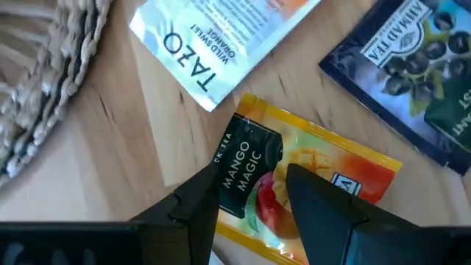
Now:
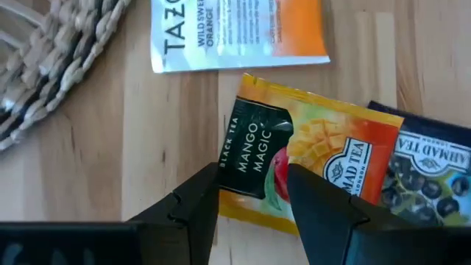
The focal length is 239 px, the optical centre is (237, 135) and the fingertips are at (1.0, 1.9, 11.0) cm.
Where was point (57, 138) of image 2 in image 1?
[90, 108]
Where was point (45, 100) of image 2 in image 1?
[72, 76]
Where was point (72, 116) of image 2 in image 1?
[97, 86]
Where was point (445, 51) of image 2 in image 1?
out of view
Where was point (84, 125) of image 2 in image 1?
[109, 90]
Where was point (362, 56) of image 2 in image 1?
out of view
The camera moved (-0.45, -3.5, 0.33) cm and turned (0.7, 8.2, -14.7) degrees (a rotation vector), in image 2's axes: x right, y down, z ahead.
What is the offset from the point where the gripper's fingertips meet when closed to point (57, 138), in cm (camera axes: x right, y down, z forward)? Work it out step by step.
Same point in image 1: (90, 108)
Lens distortion: small
Corrected for the turn = (90, 108) rotated by (-0.7, -8.2, 14.7) degrees = (52, 63)
Shift in y = 63 - 138 = -75 px
Pixels from centre = 63 - 135 = -72 px
Depth = (focal length * move down - pixels from centre * move ahead) / shift = (239 * (-3.5) - (-72) * 0.33) / (-75) = (-836.5 - (-23.76)) / (-75) = -812.74 / (-75) = 10.8 cm
Right of the camera = (x - centre x) * depth / focal length = (57 - 237) * 10.8 / 239 = -8.1 cm
Down from the camera = (y - centre y) * depth / focal length = (138 - 135) * 10.8 / 239 = 0.1 cm
Offset = (right, down, depth) - fingertips = (-8.1, 0.1, 10.8) - (1.0, 1.9, 11.0) = (-9.1, -1.8, -0.2) cm
Between the fingers? no
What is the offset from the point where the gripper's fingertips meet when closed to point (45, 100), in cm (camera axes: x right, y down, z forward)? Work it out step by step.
Same point in image 1: (72, 76)
Lens distortion: small
Corrected for the turn = (72, 76) rotated by (-0.7, -8.2, 14.7) degrees = (40, 24)
Shift in y = 24 - 100 = -76 px
Pixels from centre = 24 - 135 = -111 px
Depth = (focal length * move down - pixels from centre * move ahead) / shift = (239 * (-3.5) - (-111) * 0.33) / (-76) = (-836.5 - (-36.63)) / (-76) = -799.87 / (-76) = 10.5 cm
Right of the camera = (x - centre x) * depth / focal length = (45 - 237) * 10.5 / 239 = -8.4 cm
Down from the camera = (y - centre y) * depth / focal length = (100 - 135) * 10.5 / 239 = -1.5 cm
Offset = (right, down, depth) - fingertips = (-8.4, -1.5, 10.5) - (1.0, 1.9, 11.0) = (-9.4, -3.4, -0.5) cm
Between the fingers? no
